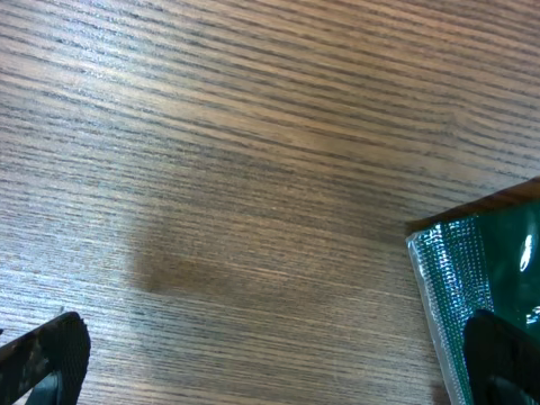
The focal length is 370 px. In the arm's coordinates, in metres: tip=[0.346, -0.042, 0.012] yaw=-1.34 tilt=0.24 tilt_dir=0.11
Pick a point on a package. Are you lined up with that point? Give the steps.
Package: pixel (533, 262)
Spot straight below the gripper: (273, 290)
Error right in the image ~ 0.076 m
Error up in the image ~ 0.015 m
Image right, in the arm's axes = (cos(yaw), sin(yaw)) = (cos(-1.34), sin(-1.34)) = (0.229, -0.973)
Image up, in the arm's axes = (-sin(yaw), cos(yaw)) = (0.973, 0.229)
Move = error right * image right + error up * image up = 0.076 * (0.229, -0.973) + 0.015 * (0.973, 0.229) = (0.032, -0.071) m
Goal = tip + move = (0.346, -0.042) + (0.032, -0.071) = (0.378, -0.113) m
Distance to move = sqrt(0.032**2 + (-0.071)**2) = 0.078 m
Lined up (within 0.02 m)? 0.078 >= 0.02, so no
